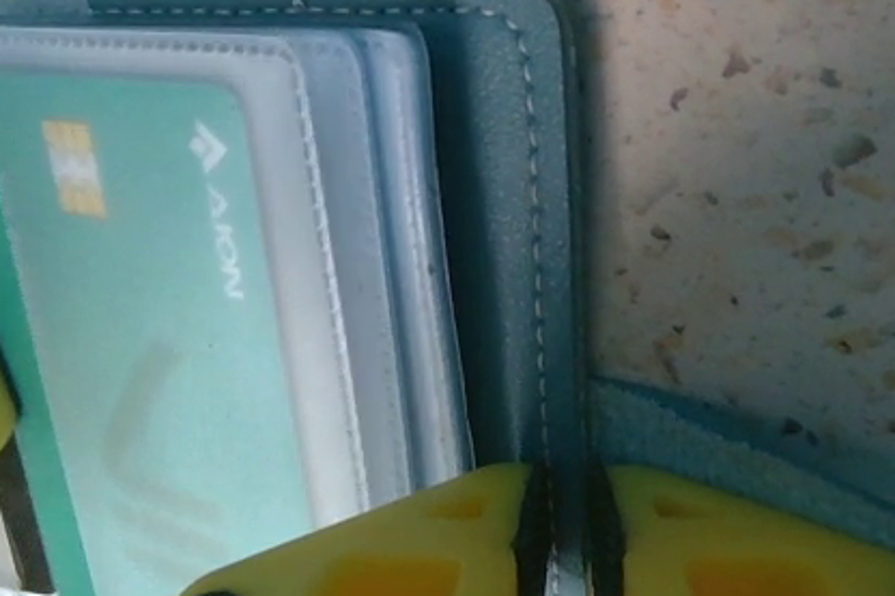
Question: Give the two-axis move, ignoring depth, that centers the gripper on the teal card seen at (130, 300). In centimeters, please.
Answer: left: 5, up: 2

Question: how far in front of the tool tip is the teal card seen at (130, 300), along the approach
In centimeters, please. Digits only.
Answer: 1

